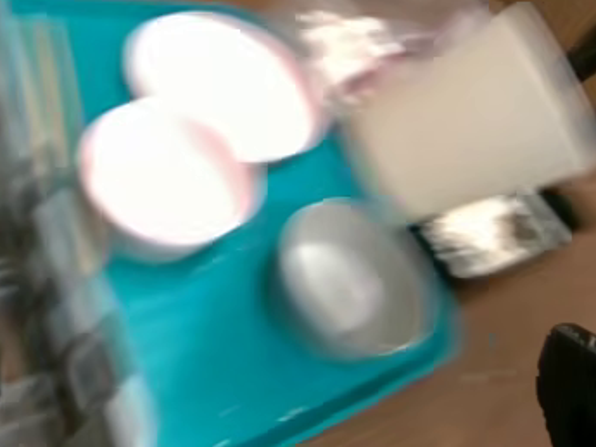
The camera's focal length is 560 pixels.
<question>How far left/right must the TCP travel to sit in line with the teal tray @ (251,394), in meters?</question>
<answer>left: 0.010 meters</answer>
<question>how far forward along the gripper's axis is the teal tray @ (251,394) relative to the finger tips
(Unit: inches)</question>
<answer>7.0 inches</answer>
